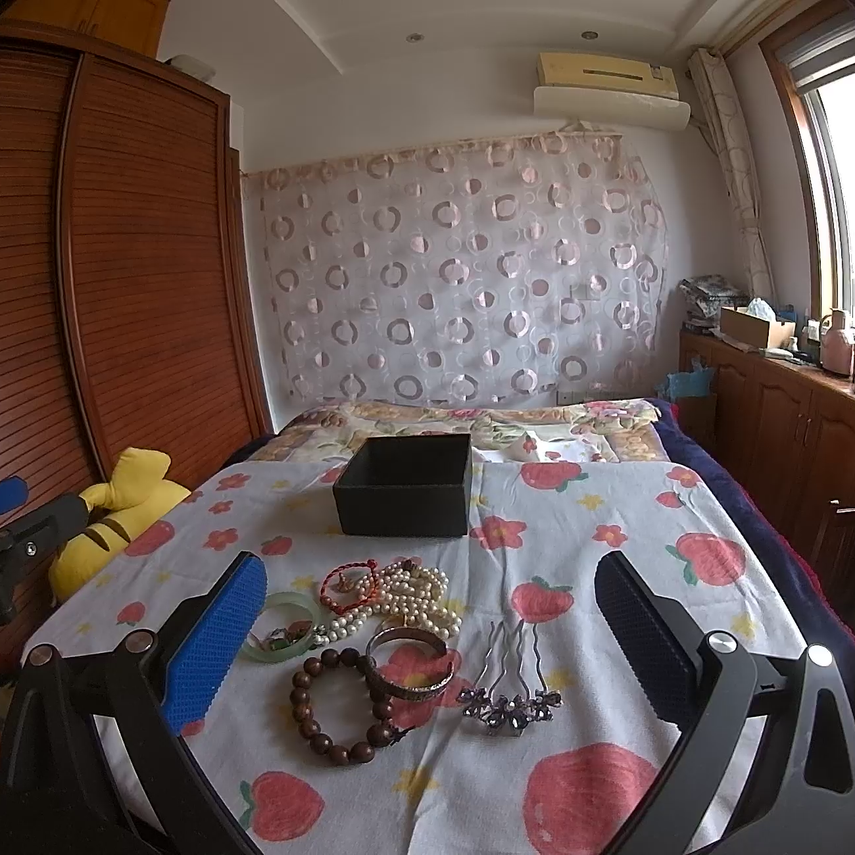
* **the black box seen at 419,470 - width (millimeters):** 130
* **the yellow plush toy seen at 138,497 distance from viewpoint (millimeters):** 653
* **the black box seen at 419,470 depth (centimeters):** 49
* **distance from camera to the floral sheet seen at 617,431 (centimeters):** 122
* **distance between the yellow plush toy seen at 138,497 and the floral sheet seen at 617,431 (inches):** 52
